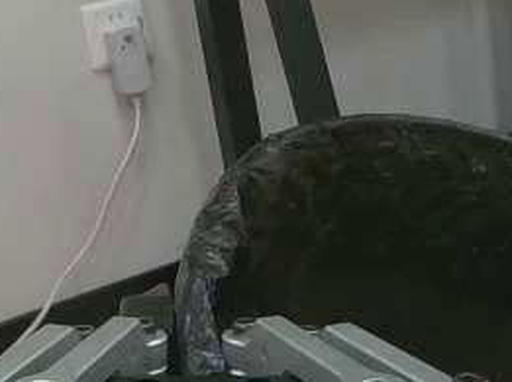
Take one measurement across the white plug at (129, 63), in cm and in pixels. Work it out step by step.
Real size ~ 8.7 cm
Edge pixels: (122, 28), (136, 95)
Size in the image = sqrt((136 - 122)**2 + (95 - 28)**2) = 68 px
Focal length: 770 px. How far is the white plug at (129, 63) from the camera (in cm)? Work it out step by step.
Depth = focal length * real size / size in the image = 770 * 8.7 / 68 = 98.5 cm
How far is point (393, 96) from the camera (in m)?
1.18
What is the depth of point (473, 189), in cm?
27.6
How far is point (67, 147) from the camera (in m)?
1.00
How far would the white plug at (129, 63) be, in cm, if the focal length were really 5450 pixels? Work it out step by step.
Depth = focal length * real size / size in the image = 5450 * 8.7 / 68 = 697.3 cm
